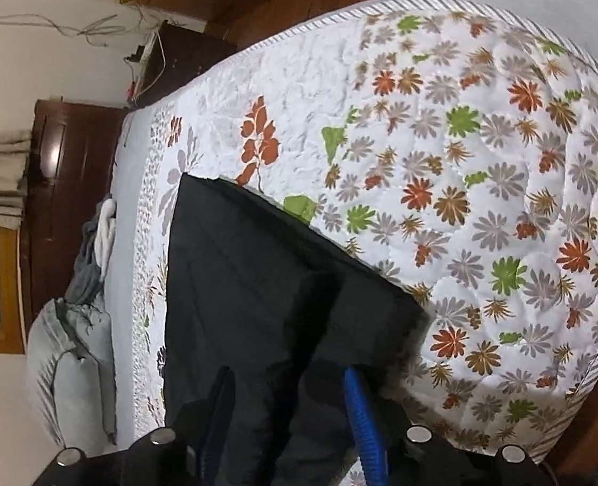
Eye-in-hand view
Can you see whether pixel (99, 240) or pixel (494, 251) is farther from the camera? pixel (99, 240)
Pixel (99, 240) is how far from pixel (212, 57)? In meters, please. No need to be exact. 1.15
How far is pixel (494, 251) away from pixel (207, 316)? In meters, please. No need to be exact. 0.17
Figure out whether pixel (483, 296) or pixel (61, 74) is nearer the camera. pixel (483, 296)
